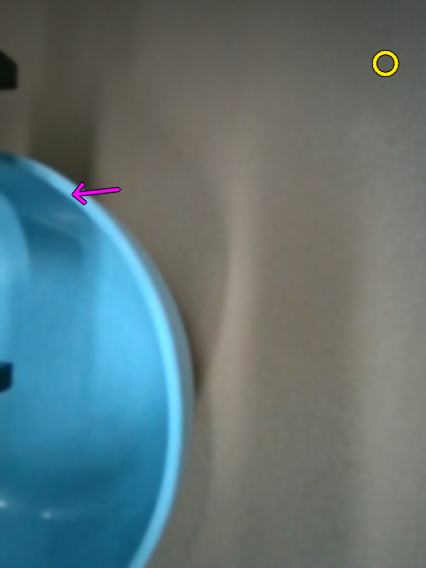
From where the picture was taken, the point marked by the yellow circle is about 163 mm away.
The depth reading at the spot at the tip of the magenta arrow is 132 mm.
